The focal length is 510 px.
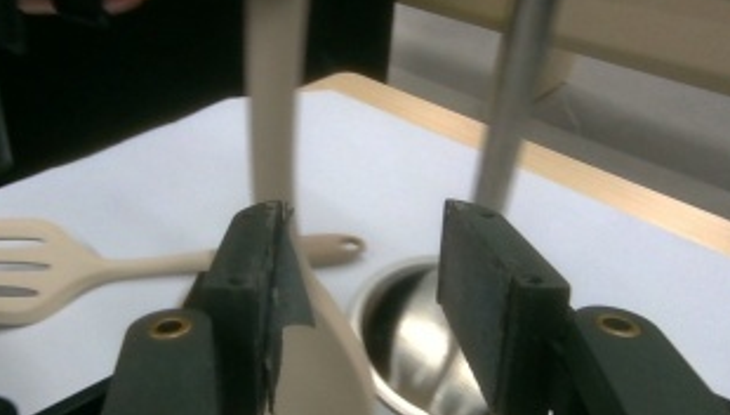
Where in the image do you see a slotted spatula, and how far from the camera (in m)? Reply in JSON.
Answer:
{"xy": [41, 272], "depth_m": 0.342}

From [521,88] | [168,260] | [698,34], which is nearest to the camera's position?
[521,88]

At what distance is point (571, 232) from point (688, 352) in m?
0.12

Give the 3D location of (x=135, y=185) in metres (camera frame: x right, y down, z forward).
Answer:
(-0.211, -0.021, 0.453)

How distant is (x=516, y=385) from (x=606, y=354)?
1.7 cm

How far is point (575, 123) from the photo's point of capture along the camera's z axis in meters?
2.08

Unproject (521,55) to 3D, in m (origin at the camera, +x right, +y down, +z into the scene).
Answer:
(0.065, -0.064, 0.222)

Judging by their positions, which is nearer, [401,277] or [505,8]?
[401,277]

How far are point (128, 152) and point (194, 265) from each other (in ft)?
0.62

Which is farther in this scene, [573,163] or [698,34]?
[698,34]

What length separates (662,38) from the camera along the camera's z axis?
1.55m

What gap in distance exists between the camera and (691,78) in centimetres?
156.0

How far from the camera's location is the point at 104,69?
69.7 cm

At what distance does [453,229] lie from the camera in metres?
0.10

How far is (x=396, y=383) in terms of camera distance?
30.9cm

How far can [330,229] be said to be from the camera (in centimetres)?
42.2

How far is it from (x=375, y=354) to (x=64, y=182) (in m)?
0.33

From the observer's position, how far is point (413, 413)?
0.29m
